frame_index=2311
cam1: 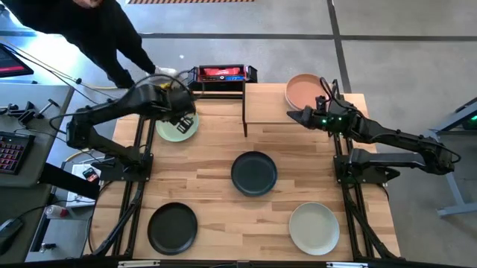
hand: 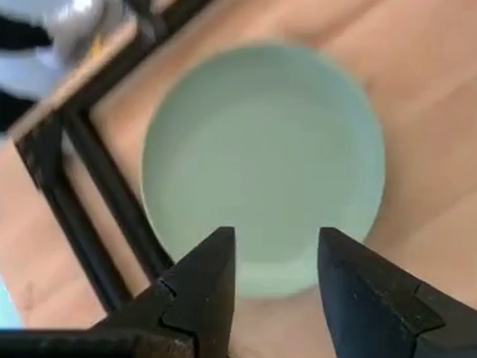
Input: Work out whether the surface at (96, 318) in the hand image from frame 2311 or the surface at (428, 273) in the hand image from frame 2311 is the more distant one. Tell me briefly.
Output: The surface at (96, 318) in the hand image from frame 2311 sits farther back.
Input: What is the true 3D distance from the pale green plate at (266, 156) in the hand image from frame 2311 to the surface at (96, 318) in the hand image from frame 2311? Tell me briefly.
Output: They're about 221 millimeters apart.
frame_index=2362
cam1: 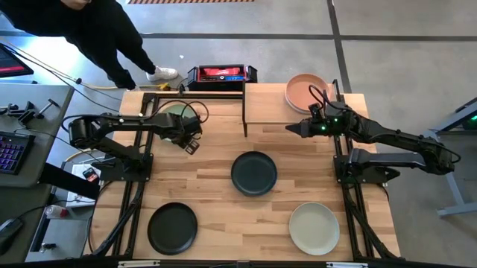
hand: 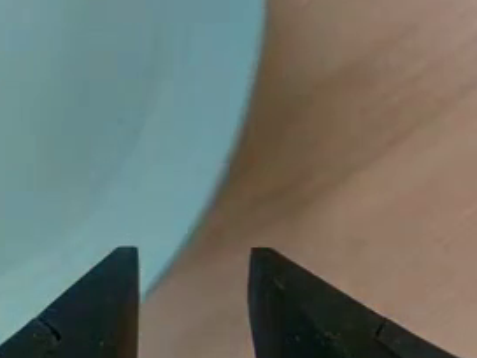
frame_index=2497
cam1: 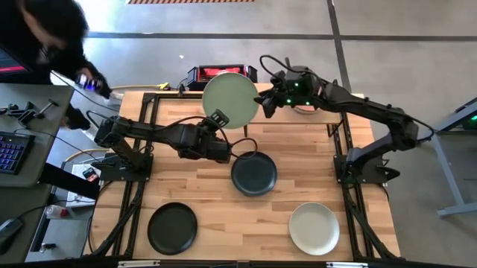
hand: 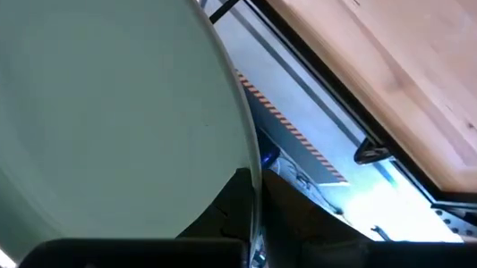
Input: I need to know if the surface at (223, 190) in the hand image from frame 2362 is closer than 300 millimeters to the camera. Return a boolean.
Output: True
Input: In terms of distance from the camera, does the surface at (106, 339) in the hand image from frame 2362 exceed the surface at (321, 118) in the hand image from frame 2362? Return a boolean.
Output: False
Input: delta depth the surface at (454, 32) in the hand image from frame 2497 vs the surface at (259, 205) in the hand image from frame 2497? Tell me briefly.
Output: The surface at (454, 32) in the hand image from frame 2497 sits 195 millimeters further back.
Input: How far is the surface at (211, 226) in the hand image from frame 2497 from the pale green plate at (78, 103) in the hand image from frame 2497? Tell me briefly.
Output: My estimate is 122 millimeters.
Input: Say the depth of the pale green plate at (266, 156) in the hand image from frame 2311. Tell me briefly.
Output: It's roughly 365 millimeters from the lens.
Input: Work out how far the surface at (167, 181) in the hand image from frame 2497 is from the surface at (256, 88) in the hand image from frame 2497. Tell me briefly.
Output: Close to 2418 millimeters.
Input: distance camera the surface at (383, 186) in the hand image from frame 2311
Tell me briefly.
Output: Its depth is about 315 millimeters.
